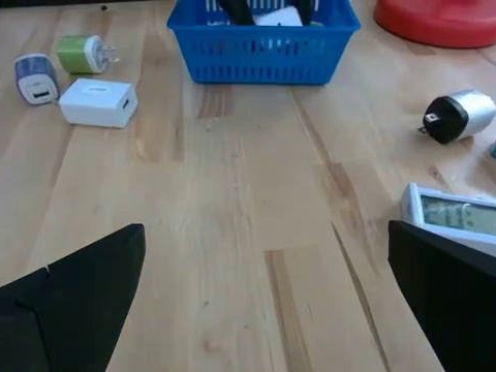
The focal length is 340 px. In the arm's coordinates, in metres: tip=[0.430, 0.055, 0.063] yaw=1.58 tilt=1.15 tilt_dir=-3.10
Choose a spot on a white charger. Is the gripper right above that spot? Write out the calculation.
White charger: pixel (97, 102)
Where the gripper would land: (273, 331)
Gap right in the picture ≈ -0.126 m
Gap up in the picture ≈ 0.159 m
Picture right, in the arm's axes = (cos(yaw), sin(yaw)) = (cos(1.58), sin(1.58)) = (-0.009, 1.000)
Picture up, in the arm's axes = (-sin(yaw), cos(yaw)) = (-1.000, -0.009)
Move = gap right · picture right + gap up · picture up = -0.126 · (-0.009, 1.000) + 0.159 · (-1.000, -0.009) = (-0.158, -0.127) m
New position = tip + move = (0.430, 0.055) + (-0.158, -0.127) = (0.272, -0.072) m
Distance to move = √((-0.158)² + (-0.127)²) = 0.203 m
Lined up (within 0.02 m)? 0.203 ≥ 0.02, so no
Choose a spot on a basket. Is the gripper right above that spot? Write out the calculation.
Basket: pixel (240, 55)
Where the gripper would land: (273, 331)
Gap right in the picture ≈ -0.016 m
Gap up in the picture ≈ 0.204 m
Picture right, in the arm's axes = (cos(yaw), sin(yaw)) = (cos(1.58), sin(1.58)) = (-0.009, 1.000)
Picture up, in the arm's axes = (-sin(yaw), cos(yaw)) = (-1.000, -0.009)
Move = gap right · picture right + gap up · picture up = -0.016 · (-0.009, 1.000) + 0.204 · (-1.000, -0.009) = (-0.204, -0.018) m
New position = tip + move = (0.430, 0.055) + (-0.204, -0.018) = (0.226, 0.037) m
Distance to move = √((-0.204)² + (-0.018)²) = 0.205 m
Lined up (within 0.02 m)? 0.205 ≥ 0.02, so no
